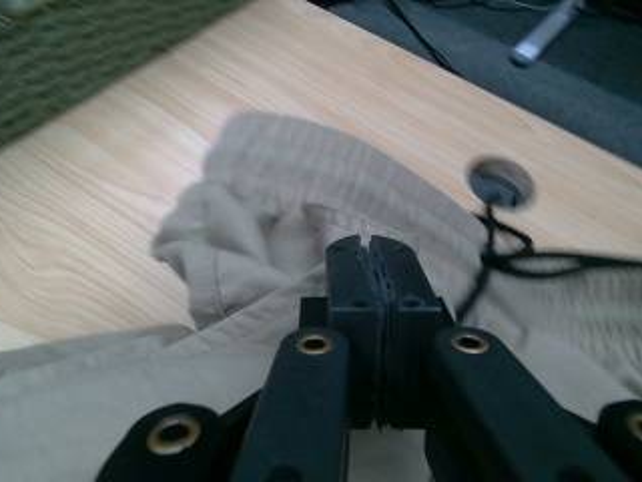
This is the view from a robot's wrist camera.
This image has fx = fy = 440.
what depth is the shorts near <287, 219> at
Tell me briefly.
In camera coordinates, the shorts near <287, 219> has a depth of 25.9 centimetres.
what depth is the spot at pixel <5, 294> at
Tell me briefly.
In camera coordinates, the spot at pixel <5, 294> has a depth of 24.2 centimetres.
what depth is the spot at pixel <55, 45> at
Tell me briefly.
In camera coordinates, the spot at pixel <55, 45> has a depth of 28.8 centimetres.
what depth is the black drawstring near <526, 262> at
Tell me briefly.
In camera coordinates, the black drawstring near <526, 262> has a depth of 27.0 centimetres.
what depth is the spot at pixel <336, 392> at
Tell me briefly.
In camera coordinates, the spot at pixel <336, 392> has a depth of 6.0 centimetres.
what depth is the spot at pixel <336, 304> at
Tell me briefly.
In camera coordinates, the spot at pixel <336, 304> has a depth of 8.2 centimetres.
